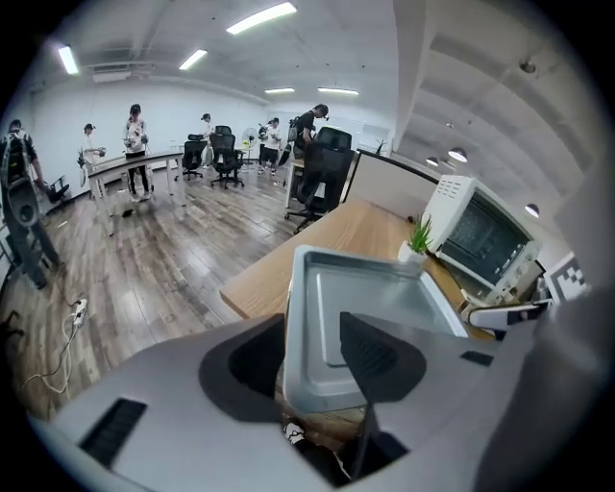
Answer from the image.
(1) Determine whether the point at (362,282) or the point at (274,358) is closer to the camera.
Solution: point at (274,358)
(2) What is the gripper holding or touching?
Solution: The gripper is holding the edge of a grey tray.
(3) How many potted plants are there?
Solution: There is one potted plant.
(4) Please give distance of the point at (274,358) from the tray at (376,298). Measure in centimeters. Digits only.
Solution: 15.2
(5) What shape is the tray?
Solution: The tray is rectangular with rounded corners.
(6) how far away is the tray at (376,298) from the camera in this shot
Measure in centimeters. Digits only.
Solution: 17.8
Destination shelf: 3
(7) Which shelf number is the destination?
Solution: The destination is shelf 3.
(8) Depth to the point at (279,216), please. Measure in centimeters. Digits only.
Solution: 191.7
